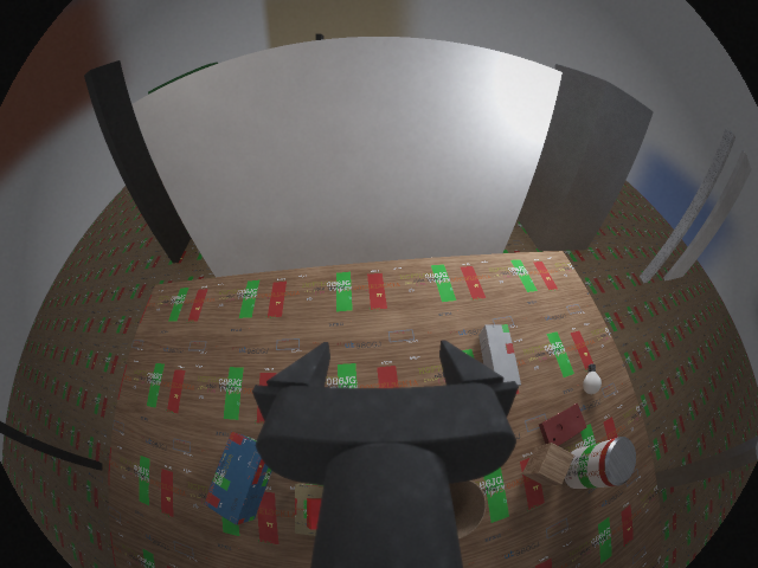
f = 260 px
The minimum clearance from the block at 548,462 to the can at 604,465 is 18 mm.
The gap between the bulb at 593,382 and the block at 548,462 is 133 mm.
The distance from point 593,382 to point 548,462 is 180 mm.
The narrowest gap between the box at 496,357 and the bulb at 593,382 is 154 mm.
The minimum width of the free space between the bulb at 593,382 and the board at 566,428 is 32 mm.
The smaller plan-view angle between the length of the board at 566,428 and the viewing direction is 79 degrees.
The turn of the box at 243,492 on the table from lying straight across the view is 75 degrees.
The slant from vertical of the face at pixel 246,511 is 1 degree.
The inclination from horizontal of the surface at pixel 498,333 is 0 degrees.
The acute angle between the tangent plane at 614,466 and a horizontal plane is 2 degrees.
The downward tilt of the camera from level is 51 degrees.
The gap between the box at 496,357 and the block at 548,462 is 107 mm.
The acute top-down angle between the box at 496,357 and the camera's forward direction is 2 degrees.
